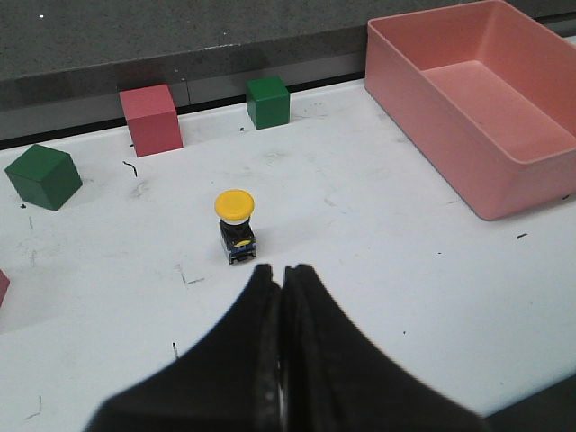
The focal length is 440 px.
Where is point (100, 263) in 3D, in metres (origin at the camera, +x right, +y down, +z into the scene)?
(-0.192, 0.069, 0.453)

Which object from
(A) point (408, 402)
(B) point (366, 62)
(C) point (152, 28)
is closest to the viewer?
(A) point (408, 402)

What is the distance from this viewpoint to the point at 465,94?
2.204 ft

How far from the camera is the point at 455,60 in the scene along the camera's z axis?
0.724 m

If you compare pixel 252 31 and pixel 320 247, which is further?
pixel 252 31

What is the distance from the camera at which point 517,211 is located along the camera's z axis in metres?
0.506

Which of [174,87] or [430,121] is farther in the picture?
[174,87]

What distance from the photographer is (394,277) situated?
1.481 ft

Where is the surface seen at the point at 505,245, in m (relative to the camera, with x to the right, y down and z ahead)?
(0.236, 0.054, 0.484)

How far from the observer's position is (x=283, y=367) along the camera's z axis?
0.101 meters

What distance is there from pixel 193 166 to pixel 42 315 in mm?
231

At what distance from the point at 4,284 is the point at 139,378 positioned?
17.0 centimetres

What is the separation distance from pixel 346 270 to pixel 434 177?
0.184 meters

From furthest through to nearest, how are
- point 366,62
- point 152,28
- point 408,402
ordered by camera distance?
point 366,62
point 152,28
point 408,402

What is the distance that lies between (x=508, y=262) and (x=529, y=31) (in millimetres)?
372

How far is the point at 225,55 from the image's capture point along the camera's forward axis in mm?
582

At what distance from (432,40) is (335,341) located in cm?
68.2

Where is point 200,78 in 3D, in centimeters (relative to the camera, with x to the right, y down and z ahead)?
(-11.9, -15.8, 59.8)

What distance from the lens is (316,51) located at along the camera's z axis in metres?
0.629

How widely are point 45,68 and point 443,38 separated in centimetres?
55.2

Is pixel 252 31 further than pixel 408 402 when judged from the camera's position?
Yes

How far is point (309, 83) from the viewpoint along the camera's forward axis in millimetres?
676

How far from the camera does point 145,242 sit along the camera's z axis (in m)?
0.473
